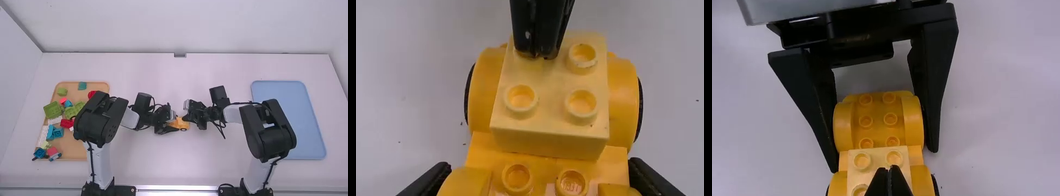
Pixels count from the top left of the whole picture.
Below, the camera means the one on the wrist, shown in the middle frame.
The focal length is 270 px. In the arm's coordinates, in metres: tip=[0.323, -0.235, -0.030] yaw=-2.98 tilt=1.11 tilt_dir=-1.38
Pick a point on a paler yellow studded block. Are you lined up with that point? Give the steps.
Paler yellow studded block: pixel (551, 120)
Spot straight below the gripper: (537, 175)
Error right in the picture: about 0.006 m
Error up in the picture: about 0.004 m
Picture right, in the arm's axes = (cos(yaw), sin(yaw)) = (cos(-2.98), sin(-2.98)) = (-0.987, -0.161)
Picture up, in the arm's axes = (-sin(yaw), cos(yaw)) = (0.161, -0.987)
Move = error right * picture right + error up * picture up = 0.006 * (-0.987, -0.161) + 0.004 * (0.161, -0.987) = (-0.005, -0.005) m
Goal = tip + move = (0.323, -0.235) + (-0.005, -0.005) = (0.318, -0.240) m
Distance to move = sqrt((-0.005)^2 + (-0.005)^2) = 0.007 m
Lined up (within 0.02 m)? 0.007 < 0.02, so yes
